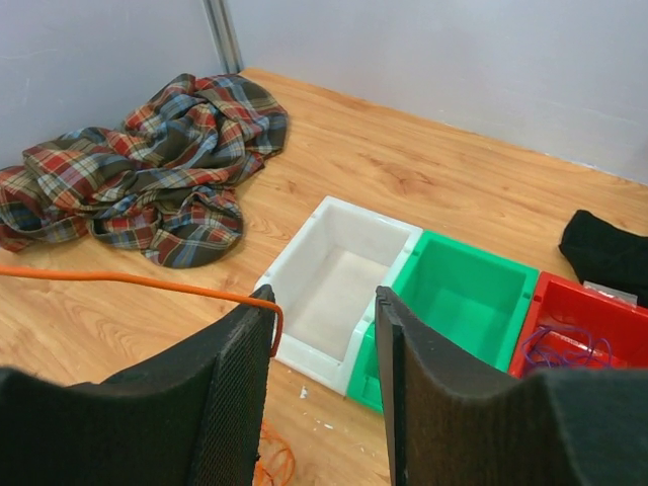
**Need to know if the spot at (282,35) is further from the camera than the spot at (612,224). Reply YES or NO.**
YES

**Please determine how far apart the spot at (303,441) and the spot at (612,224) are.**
About 0.459 m.

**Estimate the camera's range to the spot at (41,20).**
Depth: 0.588 m.

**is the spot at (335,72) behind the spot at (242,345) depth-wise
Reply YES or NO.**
YES

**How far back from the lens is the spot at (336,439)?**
The depth is 0.409 m.

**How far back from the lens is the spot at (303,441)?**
The camera is 0.412 m from the spot at (303,441).

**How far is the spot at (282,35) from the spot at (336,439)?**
Close to 0.664 m.

